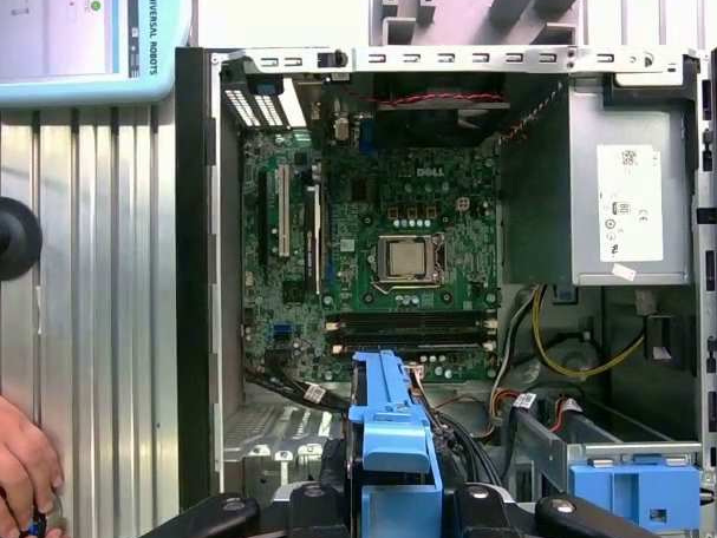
distance from camera to pixel 260,205?
Answer: Close to 446 millimeters.
camera distance: pixel 504,531 less than pixel 654,104?
Answer: Yes
How far is it from pixel 260,205 over to pixel 504,531?
Answer: The distance is about 392 millimeters.
How far into the scene is pixel 287,13, counting from the camera?
Answer: About 470 millimeters from the camera.
Camera distance of pixel 86,209?
Answer: Estimated at 467 millimeters.
Quick sanity check: pixel 24,17 more than 900 millimeters out from the camera?
Answer: No
Next, the distance between pixel 24,17 and pixel 86,209.
Answer: Somewhere around 188 millimeters.
How far from the camera would you say pixel 546,350 is?
Answer: Maybe 457 millimeters.
